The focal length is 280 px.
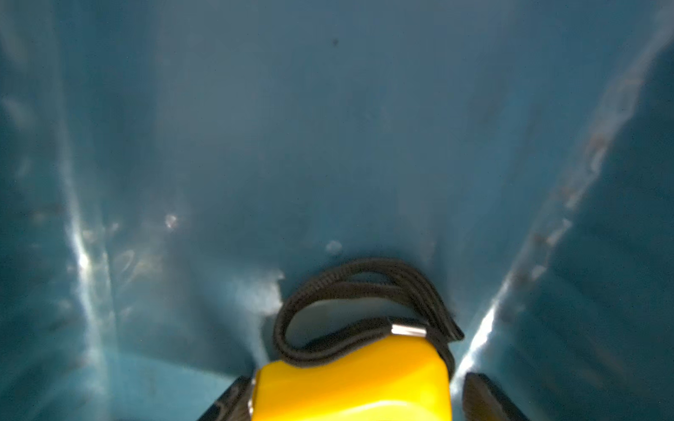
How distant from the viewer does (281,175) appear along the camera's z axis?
0.243 ft

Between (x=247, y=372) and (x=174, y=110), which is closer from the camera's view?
(x=174, y=110)

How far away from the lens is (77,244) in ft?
0.245

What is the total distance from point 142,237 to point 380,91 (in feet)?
0.228

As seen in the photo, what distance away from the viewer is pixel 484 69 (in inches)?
2.79

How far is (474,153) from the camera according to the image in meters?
0.079

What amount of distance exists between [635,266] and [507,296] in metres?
0.037

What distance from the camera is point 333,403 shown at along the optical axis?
2.94 inches

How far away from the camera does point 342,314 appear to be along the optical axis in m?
0.092

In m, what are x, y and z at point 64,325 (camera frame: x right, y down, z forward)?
(-0.074, 0.030, 0.080)

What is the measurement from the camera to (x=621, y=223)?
7.8 centimetres

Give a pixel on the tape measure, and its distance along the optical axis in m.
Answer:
[350, 405], 0.074 m

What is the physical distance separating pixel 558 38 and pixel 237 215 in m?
0.091

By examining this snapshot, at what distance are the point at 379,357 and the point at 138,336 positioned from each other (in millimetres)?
73

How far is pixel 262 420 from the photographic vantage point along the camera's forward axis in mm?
74

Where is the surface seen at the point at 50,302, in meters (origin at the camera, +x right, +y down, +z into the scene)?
(-0.074, 0.022, 0.076)
